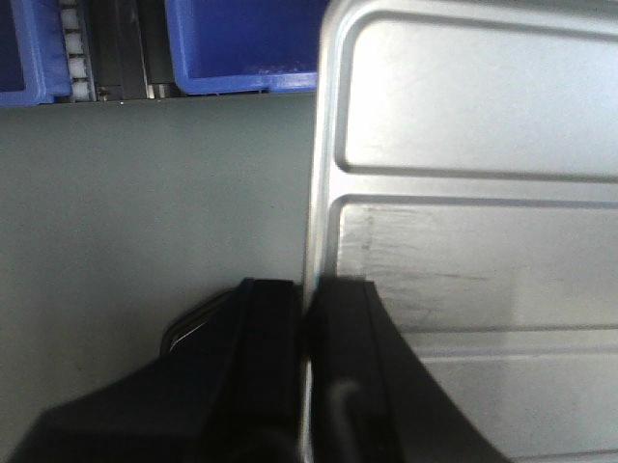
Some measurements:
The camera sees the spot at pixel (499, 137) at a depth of thirteen centimetres.
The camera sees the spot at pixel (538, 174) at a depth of thirteen centimetres.
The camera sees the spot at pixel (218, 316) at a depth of ten centimetres.
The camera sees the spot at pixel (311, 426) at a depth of nine centimetres.
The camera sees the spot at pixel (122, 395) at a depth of seven centimetres.
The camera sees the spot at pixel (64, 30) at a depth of sixty-seven centimetres.
